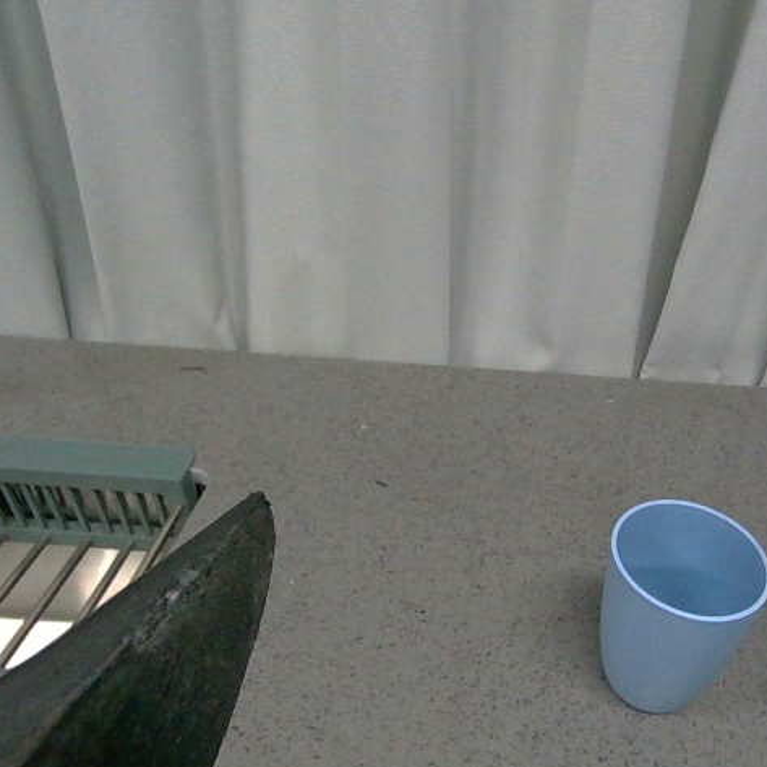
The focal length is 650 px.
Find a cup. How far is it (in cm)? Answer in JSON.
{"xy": [686, 584], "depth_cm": 37.4}
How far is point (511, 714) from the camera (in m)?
0.356
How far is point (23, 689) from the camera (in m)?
0.061
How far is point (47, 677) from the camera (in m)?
0.063
